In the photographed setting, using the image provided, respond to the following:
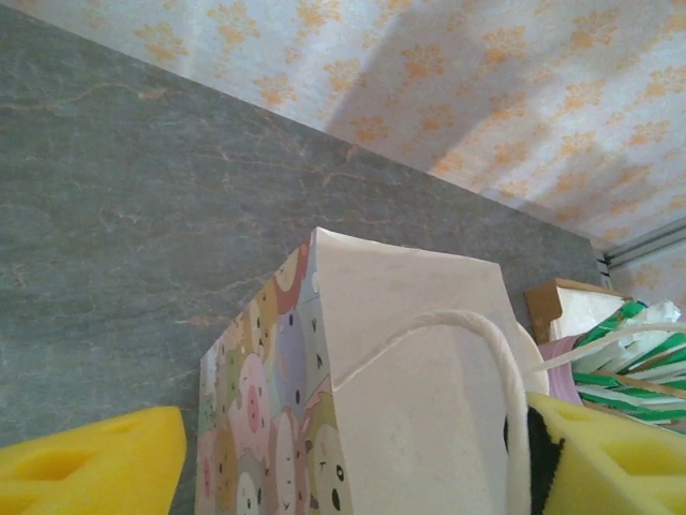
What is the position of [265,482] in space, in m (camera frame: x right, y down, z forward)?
(-0.038, 0.119, 0.222)

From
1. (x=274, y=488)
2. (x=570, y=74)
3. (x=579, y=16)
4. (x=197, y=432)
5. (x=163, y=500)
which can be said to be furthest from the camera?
(x=570, y=74)

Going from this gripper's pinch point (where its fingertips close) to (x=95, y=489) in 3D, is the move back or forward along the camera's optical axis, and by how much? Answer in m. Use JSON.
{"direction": "back", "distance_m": 0.033}

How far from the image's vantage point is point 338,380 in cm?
16.1

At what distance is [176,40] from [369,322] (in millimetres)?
467

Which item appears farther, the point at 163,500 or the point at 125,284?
the point at 125,284

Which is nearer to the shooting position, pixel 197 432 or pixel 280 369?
pixel 280 369

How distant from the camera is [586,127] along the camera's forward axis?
595 mm

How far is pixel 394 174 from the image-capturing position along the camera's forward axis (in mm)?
647

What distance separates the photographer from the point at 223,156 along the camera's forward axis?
0.510 metres

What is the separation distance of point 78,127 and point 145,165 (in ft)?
0.245

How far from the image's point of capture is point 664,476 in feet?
0.193

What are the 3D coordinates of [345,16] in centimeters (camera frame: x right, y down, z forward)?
(0.9, -26.7, 46.3)

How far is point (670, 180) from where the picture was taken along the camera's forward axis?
69.0 cm

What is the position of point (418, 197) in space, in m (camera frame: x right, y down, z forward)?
(0.124, -0.093, 0.650)

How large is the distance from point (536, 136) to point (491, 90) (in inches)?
4.75

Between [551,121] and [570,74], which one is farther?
[551,121]

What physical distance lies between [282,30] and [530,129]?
36.8cm

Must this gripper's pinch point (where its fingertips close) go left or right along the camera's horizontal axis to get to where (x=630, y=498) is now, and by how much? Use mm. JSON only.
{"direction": "right", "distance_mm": 36}

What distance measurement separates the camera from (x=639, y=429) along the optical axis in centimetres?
7.1

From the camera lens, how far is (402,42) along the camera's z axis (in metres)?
0.489

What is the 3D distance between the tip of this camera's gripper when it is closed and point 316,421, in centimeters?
8.2

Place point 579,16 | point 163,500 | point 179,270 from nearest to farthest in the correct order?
point 163,500 < point 179,270 < point 579,16

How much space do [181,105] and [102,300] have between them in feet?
0.858

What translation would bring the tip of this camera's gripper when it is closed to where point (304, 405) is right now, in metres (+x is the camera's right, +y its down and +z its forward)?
(-0.015, 0.028, 0.088)

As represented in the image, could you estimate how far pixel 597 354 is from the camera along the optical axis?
0.390 m

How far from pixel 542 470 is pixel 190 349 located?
1.227ft
